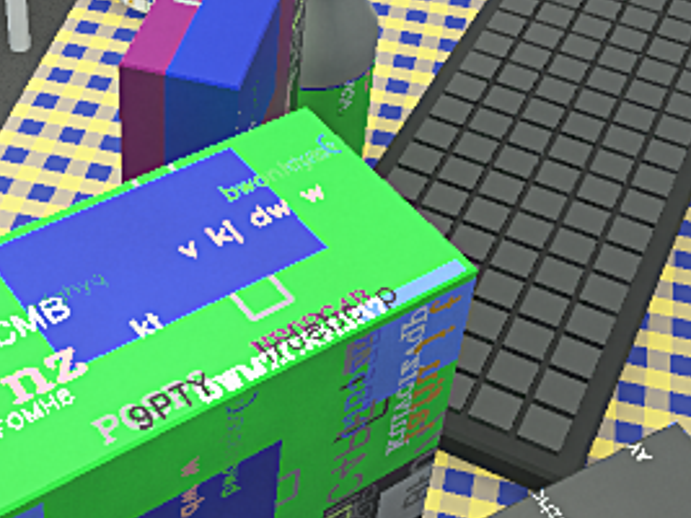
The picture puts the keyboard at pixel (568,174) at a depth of 0.620 m.
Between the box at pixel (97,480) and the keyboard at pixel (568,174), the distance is 0.394 m.
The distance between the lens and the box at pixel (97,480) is 0.262 m.
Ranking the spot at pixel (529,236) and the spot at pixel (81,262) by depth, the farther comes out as the spot at pixel (529,236).
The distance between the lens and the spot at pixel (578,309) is 0.565 m.
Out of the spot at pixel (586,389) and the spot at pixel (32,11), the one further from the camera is the spot at pixel (32,11).
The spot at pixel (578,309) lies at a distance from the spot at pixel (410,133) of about 0.121 m.
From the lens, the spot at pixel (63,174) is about 0.615 m away.
